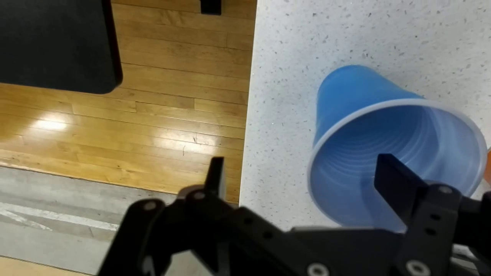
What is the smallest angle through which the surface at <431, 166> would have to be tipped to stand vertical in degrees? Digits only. 11
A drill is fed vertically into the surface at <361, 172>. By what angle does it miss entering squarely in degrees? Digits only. 67
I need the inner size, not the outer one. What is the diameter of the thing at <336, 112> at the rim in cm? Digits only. 9
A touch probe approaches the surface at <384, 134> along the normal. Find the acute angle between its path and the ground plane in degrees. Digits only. 27
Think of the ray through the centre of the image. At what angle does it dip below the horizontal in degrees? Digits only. 59
